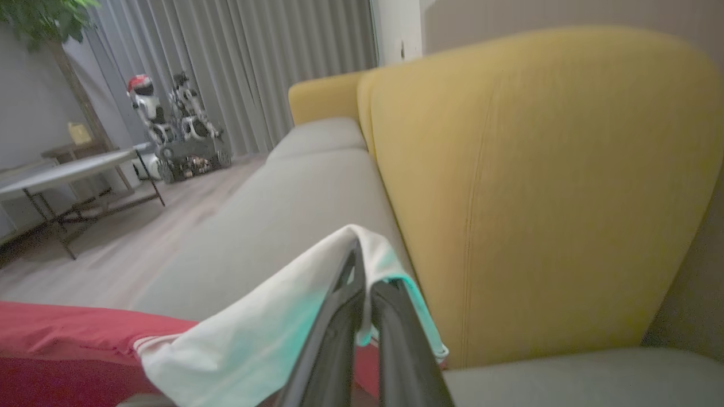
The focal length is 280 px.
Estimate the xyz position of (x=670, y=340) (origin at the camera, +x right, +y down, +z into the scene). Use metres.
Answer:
(0.439, 0.193, 0.362)

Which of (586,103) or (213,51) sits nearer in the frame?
(586,103)

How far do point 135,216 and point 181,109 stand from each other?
1.345m

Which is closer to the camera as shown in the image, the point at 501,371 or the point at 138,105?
the point at 501,371

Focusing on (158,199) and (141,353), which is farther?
(158,199)

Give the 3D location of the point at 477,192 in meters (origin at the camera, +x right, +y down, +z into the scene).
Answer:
(0.121, -0.011, 0.298)

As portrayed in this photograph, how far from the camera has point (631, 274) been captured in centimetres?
31.4

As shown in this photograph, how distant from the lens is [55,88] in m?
2.471

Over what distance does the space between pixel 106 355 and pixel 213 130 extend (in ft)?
10.683

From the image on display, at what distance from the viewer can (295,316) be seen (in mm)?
120

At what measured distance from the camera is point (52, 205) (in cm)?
203.1

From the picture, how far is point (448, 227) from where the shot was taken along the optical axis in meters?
0.345

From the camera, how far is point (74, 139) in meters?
2.308

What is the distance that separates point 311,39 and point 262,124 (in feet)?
3.472

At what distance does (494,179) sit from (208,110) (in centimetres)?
367.0

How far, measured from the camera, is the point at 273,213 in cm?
77.5

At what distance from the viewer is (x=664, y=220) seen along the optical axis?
288 millimetres

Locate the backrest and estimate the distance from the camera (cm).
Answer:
(542, 186), 27.5 cm
